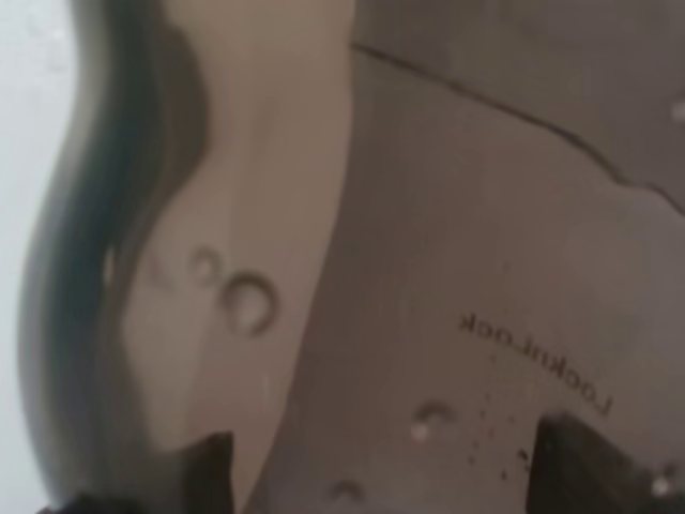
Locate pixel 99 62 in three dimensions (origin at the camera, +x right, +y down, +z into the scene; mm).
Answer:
(-90, -71, 240)

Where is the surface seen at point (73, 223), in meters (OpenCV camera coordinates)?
(-0.103, -0.013, 0.248)

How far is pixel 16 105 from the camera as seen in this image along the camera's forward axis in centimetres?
21.9

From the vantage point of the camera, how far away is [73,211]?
0.248m

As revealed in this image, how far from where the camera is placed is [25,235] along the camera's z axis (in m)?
0.244

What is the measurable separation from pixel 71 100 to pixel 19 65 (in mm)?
26

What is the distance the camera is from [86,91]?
24.1 centimetres

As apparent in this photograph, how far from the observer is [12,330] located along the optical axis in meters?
0.250

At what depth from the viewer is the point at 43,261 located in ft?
0.811

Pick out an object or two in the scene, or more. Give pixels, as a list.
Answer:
- bottle (407,268)

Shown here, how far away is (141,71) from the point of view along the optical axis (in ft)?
0.815

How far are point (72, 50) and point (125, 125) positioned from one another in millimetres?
32

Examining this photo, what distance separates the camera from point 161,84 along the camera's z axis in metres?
0.252

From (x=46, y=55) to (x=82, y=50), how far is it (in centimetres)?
1.5

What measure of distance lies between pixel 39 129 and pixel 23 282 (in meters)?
0.058
